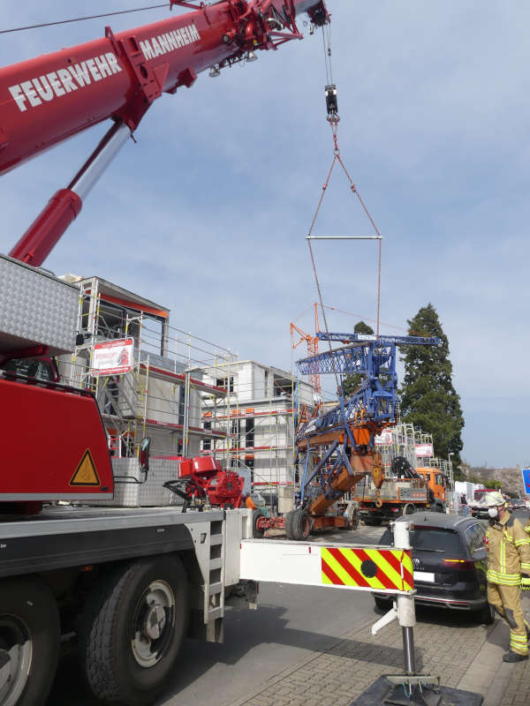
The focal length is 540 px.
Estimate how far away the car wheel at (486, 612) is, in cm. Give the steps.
Edges: (487, 602), (487, 625)
True size ≈ 33.7 cm
Apparent size = 625 - 602 = 23 px
Depth = focal length · true size / apparent size = 540 · 33.7 / 23 = 791.2 cm
